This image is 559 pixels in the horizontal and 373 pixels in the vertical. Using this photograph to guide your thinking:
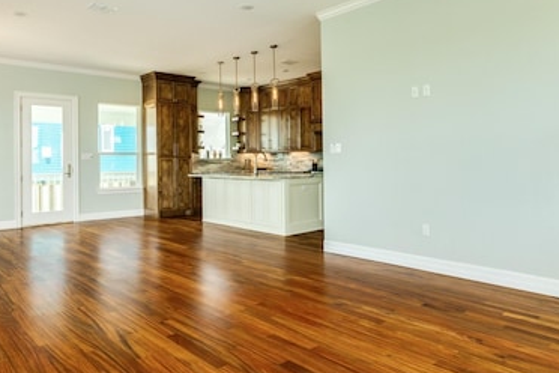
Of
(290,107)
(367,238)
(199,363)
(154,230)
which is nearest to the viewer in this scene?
(199,363)

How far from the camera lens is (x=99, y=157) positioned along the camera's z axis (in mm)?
8373

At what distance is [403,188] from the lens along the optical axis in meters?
4.46

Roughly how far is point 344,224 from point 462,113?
1.84 metres

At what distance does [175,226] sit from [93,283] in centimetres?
353

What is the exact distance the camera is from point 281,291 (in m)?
3.78

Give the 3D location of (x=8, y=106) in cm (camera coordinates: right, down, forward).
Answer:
(-465, -139, 723)

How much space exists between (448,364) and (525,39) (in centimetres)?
270

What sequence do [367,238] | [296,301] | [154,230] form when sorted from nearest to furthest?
1. [296,301]
2. [367,238]
3. [154,230]

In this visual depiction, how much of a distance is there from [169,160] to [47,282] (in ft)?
15.7

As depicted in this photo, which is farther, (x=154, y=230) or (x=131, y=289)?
(x=154, y=230)

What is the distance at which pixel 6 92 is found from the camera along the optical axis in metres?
7.21

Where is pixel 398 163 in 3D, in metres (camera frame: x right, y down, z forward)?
(1.25, -0.26, 4.48)

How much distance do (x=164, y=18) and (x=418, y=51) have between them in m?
3.09

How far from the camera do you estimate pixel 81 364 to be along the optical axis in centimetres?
249

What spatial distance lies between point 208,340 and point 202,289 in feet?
3.58

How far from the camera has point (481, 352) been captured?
2.57 metres

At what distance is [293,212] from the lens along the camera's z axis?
21.8ft

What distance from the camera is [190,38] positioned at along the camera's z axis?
240 inches

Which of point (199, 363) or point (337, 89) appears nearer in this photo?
point (199, 363)

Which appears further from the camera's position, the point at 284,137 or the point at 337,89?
the point at 284,137

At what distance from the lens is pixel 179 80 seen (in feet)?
28.8

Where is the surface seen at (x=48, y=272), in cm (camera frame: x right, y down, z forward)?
(-239, 88, 449)
